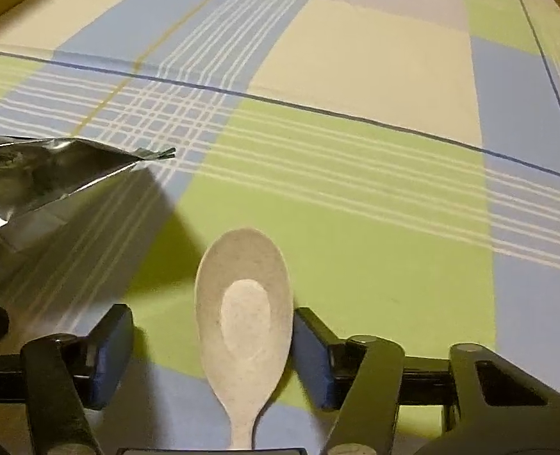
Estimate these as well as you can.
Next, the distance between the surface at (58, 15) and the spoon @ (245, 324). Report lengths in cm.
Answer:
32.5 centimeters
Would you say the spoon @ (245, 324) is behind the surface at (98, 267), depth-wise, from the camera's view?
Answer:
nope
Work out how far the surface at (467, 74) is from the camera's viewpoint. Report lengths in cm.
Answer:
32.3 centimeters
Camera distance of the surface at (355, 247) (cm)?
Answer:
20.4 centimeters
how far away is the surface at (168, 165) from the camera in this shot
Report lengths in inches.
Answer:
8.9 inches
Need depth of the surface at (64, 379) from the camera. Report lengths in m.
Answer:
0.076 meters
